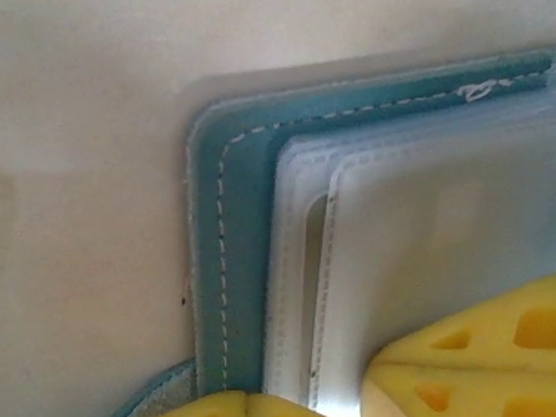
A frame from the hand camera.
**How far is the surface at [8, 361] from where the picture was taken?**
Roughly 7.2 centimeters.

**Estimate depth: the surface at [255, 243].**
Roughly 8.0 centimeters.

**Which is nearer in depth, the surface at [127, 297] or the surface at [510, 263]?**
The surface at [127, 297].

**how far apart the surface at [156, 303] and the surface at [510, 263]**
Roughly 6.5 centimeters.

**What is the distance between the camera and the surface at [444, 258]?**
Roughly 9.8 centimeters.

**At what distance from the camera does the surface at [212, 108] appear?**
Roughly 6.9 centimeters.

